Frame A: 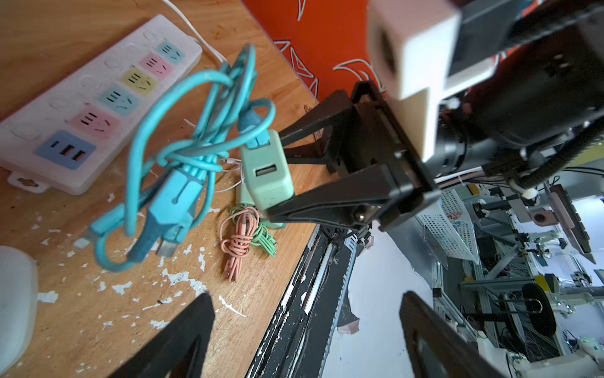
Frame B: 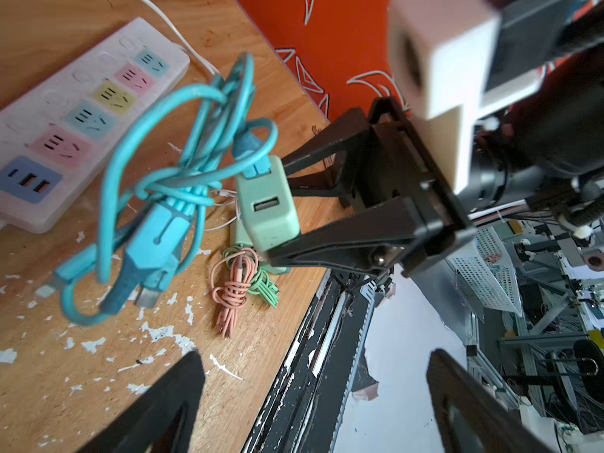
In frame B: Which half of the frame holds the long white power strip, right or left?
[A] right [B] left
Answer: B
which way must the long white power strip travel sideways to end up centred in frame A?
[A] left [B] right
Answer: B
